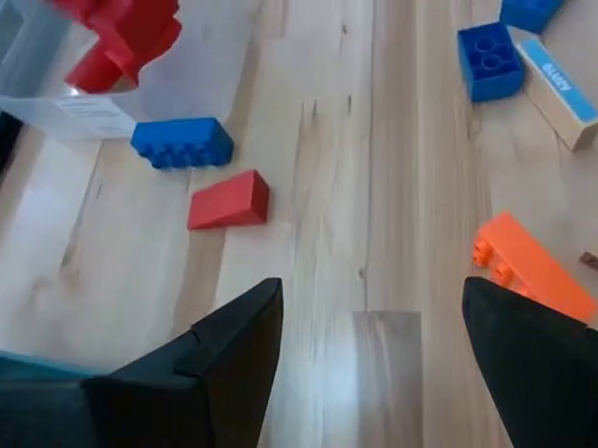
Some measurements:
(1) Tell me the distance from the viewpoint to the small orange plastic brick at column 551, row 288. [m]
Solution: 0.194
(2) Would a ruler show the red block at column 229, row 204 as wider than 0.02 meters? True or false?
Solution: true
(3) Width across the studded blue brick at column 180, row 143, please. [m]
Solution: 0.035
